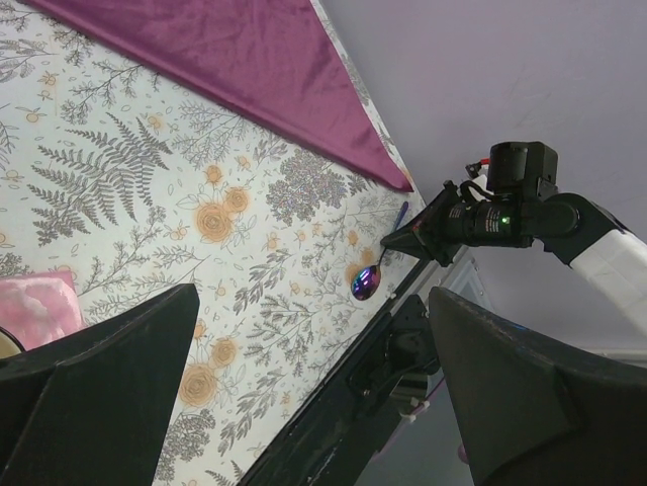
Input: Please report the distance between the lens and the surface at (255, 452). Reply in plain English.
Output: About 42.3 centimetres.
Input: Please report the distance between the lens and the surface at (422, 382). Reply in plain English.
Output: About 59.9 centimetres.
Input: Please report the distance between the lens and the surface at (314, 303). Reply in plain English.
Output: About 51.1 centimetres.
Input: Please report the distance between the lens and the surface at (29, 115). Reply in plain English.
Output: About 34.8 centimetres.
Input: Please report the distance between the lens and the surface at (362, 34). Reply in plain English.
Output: About 66.0 centimetres.
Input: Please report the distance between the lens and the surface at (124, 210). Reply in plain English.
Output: About 38.4 centimetres.
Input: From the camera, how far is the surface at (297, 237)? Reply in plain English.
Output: It's about 51.3 centimetres away.
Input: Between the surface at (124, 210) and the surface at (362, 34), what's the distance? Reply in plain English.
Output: Straight line: 49.8 centimetres.
